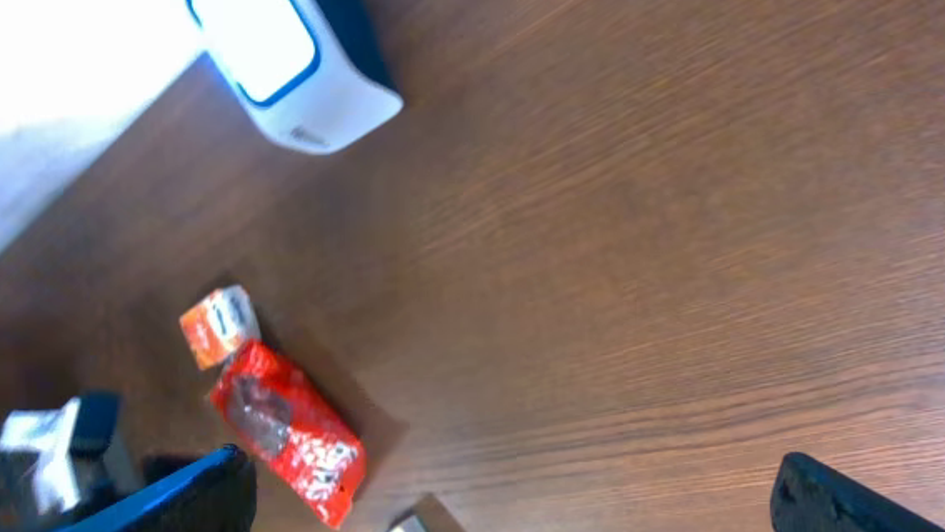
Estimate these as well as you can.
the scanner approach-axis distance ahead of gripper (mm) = 286
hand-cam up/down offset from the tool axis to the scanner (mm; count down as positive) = -62
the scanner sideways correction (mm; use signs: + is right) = -137
